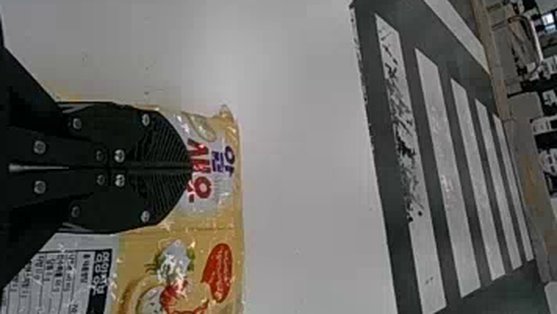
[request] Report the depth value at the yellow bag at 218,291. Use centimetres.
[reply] Around 24.6 centimetres
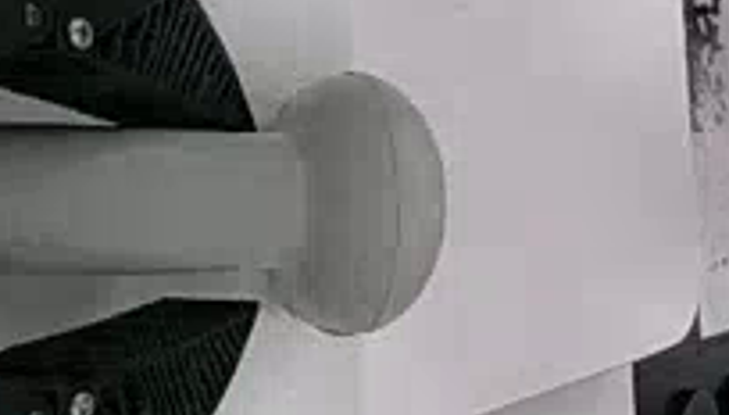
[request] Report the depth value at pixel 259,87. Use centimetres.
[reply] Around 24.8 centimetres
